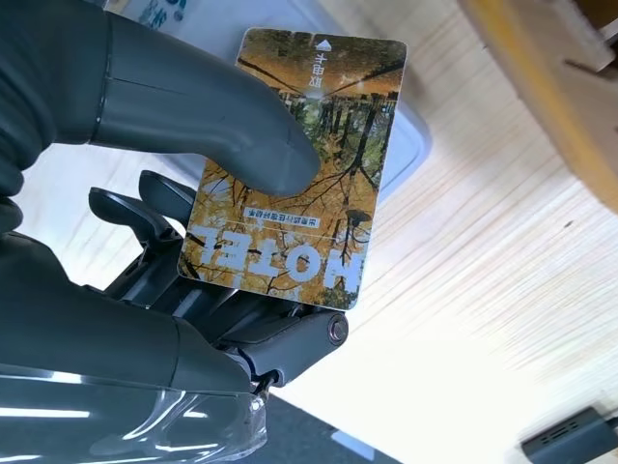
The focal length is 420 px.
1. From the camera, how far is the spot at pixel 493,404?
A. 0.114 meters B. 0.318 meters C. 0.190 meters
B
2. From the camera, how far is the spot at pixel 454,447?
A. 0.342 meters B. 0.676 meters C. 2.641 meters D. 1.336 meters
A
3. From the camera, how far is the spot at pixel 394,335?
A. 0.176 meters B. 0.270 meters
B
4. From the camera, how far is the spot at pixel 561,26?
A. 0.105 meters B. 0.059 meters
A
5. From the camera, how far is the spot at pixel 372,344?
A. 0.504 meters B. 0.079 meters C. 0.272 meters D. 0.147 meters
C
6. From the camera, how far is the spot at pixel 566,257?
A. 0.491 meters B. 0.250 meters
B
